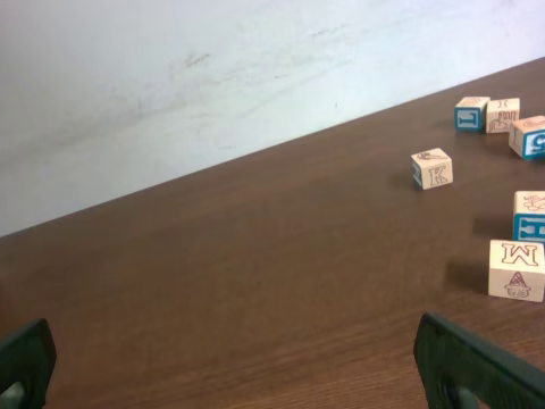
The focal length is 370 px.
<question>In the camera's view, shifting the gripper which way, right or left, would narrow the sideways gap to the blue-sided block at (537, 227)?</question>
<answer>right</answer>
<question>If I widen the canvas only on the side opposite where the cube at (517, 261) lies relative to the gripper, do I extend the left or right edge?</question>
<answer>left</answer>
